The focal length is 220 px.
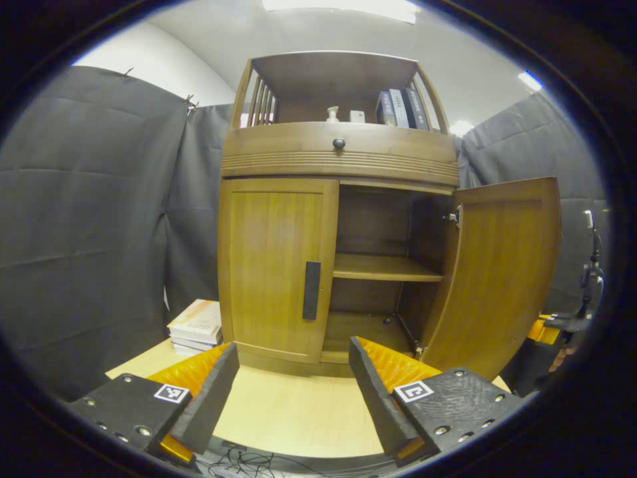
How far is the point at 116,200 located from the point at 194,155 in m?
0.554

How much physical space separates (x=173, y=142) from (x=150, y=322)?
122.1 cm

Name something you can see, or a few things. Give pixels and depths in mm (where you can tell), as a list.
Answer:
- wooden shoe cabinet (339, 156): 446 mm
- dark upright handle (311, 290): 457 mm
- shelf (385, 267): 557 mm
- table (292, 411)

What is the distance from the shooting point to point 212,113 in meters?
1.022

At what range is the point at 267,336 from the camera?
0.511 meters

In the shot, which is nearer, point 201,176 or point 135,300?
point 135,300

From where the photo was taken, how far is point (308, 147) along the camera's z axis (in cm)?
45.2

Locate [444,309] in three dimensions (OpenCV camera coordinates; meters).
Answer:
(0.308, 0.187, 0.418)

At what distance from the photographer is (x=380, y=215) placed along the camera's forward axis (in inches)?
31.28

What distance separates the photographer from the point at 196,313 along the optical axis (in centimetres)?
66.4

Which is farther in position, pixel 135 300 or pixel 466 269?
pixel 135 300

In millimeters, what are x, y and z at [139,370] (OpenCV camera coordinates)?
(-542, 481, 350)

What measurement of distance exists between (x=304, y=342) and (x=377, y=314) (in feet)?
1.477

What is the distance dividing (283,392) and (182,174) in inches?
50.76

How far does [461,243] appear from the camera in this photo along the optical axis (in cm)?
39.3

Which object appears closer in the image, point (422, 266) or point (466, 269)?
point (466, 269)

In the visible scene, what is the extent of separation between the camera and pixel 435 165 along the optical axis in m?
0.414

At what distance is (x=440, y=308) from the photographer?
436 mm
